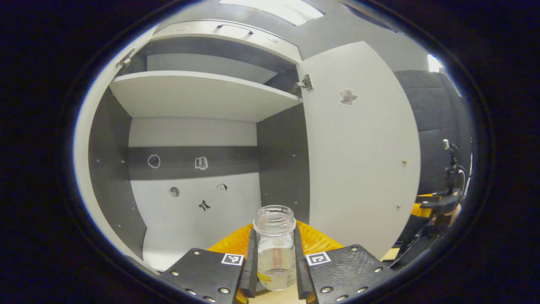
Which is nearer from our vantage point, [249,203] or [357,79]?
[357,79]

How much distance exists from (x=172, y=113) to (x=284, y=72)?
1.339 ft

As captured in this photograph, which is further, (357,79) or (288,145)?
(288,145)

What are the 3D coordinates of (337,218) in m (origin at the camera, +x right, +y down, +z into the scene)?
(0.163, 0.176, 0.261)

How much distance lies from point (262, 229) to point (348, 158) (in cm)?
23.6

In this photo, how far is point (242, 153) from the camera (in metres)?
0.52

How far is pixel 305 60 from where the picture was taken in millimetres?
311

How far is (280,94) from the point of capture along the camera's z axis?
1.005 ft

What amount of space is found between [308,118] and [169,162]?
0.46 m

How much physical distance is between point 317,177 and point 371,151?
0.15 m

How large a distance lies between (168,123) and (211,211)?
0.39m

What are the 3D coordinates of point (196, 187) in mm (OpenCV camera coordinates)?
(-257, 129, 409)

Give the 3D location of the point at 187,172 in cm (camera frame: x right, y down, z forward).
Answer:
(-28.2, 7.0, 39.8)

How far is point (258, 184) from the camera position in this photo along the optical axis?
1.812ft

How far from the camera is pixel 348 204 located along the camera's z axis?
245 millimetres

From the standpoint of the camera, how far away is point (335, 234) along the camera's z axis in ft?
0.85

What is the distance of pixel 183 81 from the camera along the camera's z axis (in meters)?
0.19

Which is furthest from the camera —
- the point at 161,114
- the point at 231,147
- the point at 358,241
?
the point at 231,147

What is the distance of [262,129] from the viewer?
525 millimetres

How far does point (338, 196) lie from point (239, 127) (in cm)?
44.5

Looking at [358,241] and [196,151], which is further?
[196,151]

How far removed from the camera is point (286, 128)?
410 mm

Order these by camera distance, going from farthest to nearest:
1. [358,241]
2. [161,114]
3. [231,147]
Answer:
[231,147]
[161,114]
[358,241]
